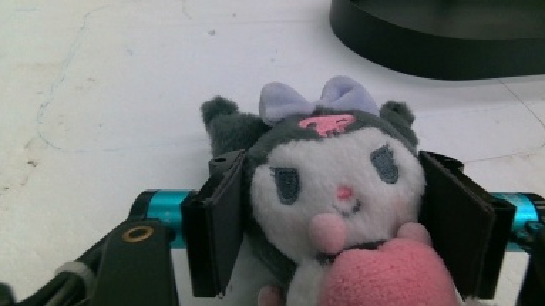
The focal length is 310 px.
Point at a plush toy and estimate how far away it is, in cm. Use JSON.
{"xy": [333, 184], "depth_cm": 7.3}
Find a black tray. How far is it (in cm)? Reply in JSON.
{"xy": [491, 27], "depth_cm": 27.1}
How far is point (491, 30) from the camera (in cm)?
26.7
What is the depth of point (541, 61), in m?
0.211
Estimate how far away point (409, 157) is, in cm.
7.9
